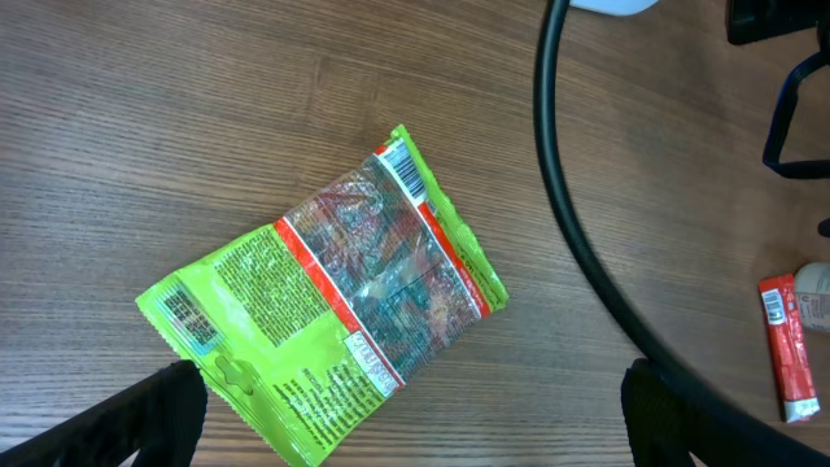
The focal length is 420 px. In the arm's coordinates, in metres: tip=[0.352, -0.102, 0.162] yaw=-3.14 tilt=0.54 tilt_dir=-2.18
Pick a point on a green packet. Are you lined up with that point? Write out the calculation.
Green packet: at (320, 306)
Spot straight below the gripper: (325, 286)
Gap right in the picture ≈ -0.002 m
Gap up in the picture ≈ -0.012 m
Picture right, in the arm's axes = (cos(yaw), sin(yaw)) = (cos(-3.14), sin(-3.14)) = (-1.000, -0.002)
Picture up, in the arm's axes = (-sin(yaw), cos(yaw)) = (0.002, -1.000)
Move = gap right · picture right + gap up · picture up = -0.002 · (-1.000, -0.002) + (-0.012) · (0.002, -1.000) = (0.002, 0.012) m
New position = tip + move = (0.352, -0.102) + (0.002, 0.012) = (0.354, -0.090) m
Length of the move = √(0.002² + 0.012²) = 0.012 m
Lined up (within 0.02 m)? 0.012 < 0.02, so yes
